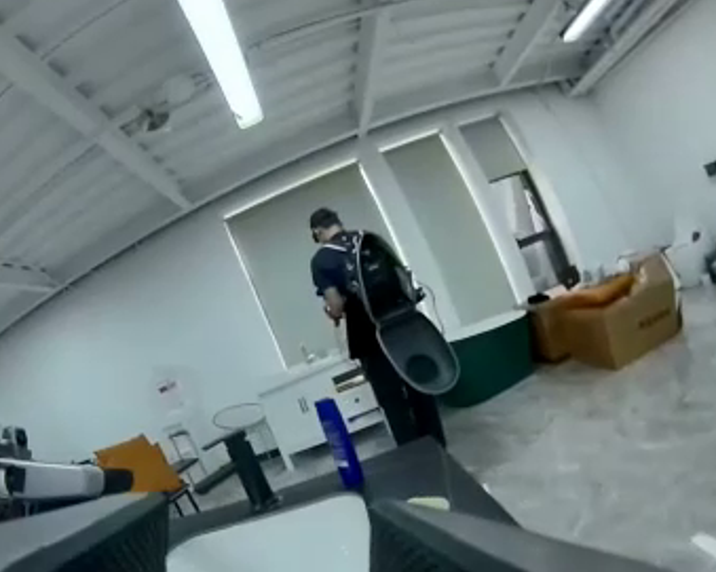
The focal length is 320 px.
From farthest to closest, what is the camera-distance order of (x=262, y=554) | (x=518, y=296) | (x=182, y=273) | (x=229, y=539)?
(x=518, y=296), (x=182, y=273), (x=229, y=539), (x=262, y=554)

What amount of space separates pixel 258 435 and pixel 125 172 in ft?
9.13

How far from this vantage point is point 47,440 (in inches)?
94.95

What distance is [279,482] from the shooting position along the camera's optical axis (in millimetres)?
2273

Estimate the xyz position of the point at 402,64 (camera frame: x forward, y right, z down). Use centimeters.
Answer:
(277.9, 48.5, -202.3)

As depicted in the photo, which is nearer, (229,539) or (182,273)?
(229,539)

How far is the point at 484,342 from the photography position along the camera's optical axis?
2.58 metres

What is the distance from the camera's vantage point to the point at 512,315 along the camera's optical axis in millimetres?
2859

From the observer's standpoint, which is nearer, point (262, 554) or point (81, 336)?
point (262, 554)

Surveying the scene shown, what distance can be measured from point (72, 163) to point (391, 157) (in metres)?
3.01

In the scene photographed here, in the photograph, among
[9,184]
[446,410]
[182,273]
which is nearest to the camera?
[9,184]

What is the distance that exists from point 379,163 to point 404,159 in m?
0.32

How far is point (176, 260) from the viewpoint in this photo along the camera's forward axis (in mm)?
3024

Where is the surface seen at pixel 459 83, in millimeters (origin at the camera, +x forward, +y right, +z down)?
(3333, 1167, -2187)

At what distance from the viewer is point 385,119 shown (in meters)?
3.21

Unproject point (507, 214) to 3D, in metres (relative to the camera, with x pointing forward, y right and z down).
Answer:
(3.860, 1.798, -0.873)

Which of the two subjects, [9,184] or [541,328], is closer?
[9,184]

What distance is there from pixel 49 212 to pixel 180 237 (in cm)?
135.0

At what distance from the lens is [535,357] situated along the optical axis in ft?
9.41

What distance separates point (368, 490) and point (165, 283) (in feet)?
10.50

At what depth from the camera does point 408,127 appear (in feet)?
11.52

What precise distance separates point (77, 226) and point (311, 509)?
329.4 centimetres

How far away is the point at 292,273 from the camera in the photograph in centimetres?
320.8
